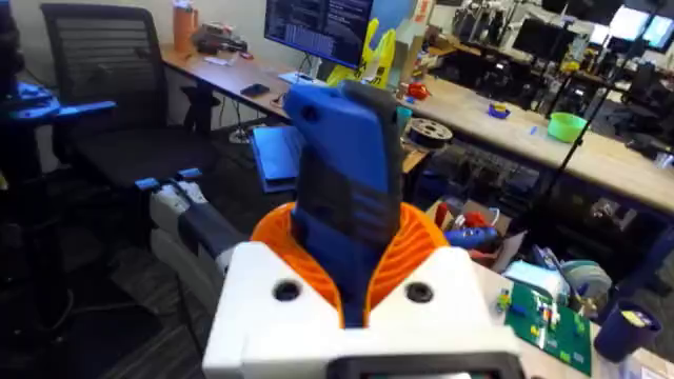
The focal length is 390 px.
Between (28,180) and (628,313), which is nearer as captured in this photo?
(628,313)

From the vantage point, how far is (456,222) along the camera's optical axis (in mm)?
1171

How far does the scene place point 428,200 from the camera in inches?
106.04

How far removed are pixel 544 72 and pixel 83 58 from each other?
4827 millimetres

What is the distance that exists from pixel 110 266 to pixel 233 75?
1.089m

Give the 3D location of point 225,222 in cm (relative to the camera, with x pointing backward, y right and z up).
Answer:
(-51.4, -15.4, -5.2)

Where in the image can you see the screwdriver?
(348,179)

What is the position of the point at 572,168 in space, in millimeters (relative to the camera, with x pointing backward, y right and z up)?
(-1958, 1174, 77)

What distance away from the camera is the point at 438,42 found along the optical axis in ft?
14.730

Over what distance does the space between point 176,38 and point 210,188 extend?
2.979 feet

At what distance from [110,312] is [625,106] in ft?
24.826

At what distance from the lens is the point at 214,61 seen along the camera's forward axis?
2.093 m

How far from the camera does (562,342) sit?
0.744 meters

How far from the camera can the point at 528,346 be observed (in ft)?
2.364

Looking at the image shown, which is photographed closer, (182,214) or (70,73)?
(182,214)

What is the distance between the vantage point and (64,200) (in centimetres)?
206.8

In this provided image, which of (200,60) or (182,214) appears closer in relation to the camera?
(182,214)

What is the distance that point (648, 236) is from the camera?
2.060 metres
